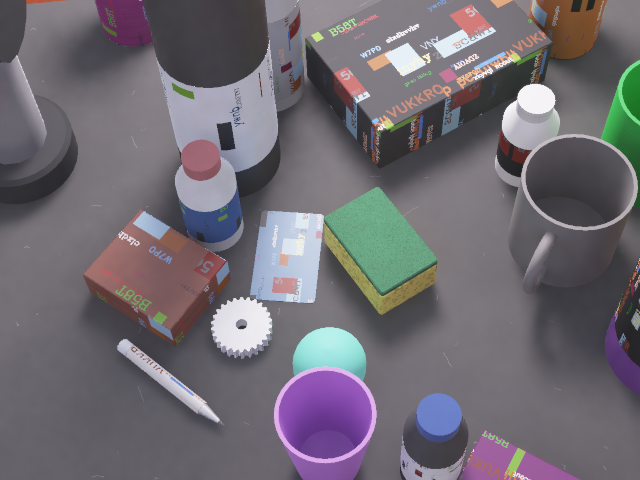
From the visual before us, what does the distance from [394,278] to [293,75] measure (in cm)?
22.1

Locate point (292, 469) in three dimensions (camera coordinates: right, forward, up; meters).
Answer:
(-0.021, 0.849, -0.174)

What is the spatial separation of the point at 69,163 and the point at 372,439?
360 millimetres

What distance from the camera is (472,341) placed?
0.898 meters

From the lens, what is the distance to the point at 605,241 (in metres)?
0.865

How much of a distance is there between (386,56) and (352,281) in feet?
0.667

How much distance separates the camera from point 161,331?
35.14 inches

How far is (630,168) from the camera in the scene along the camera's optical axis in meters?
0.868

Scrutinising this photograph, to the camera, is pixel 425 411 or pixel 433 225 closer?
pixel 425 411

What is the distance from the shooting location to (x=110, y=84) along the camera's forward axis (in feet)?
3.415

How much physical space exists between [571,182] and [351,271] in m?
0.200

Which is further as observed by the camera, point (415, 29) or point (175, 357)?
point (415, 29)

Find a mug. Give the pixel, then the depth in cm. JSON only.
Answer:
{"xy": [573, 197], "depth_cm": 95.7}

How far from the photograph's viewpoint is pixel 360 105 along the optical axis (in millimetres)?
952

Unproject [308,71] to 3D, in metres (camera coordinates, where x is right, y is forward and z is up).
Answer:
(-0.011, 1.028, 0.155)

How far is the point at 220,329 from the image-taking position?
2.941 feet

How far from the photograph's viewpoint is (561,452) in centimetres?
85.0

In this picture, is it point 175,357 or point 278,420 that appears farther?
point 175,357

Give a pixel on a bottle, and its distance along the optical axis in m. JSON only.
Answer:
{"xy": [434, 440], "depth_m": 0.750}
